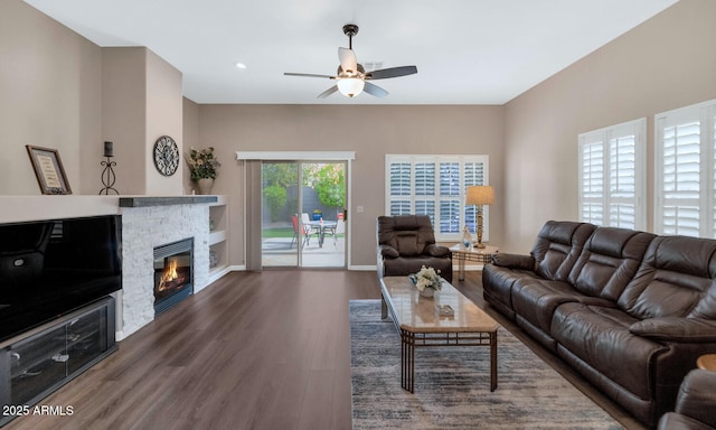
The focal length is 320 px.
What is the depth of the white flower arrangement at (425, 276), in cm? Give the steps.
Endpoints: (409, 278), (442, 278)
Physical size ≈ 30.3 cm
Size in pixels = 442 - 409 = 33 px
Distance from the camera = focal length · physical size / size in pixels = 320 · 30.3 / 33 = 293.8 cm
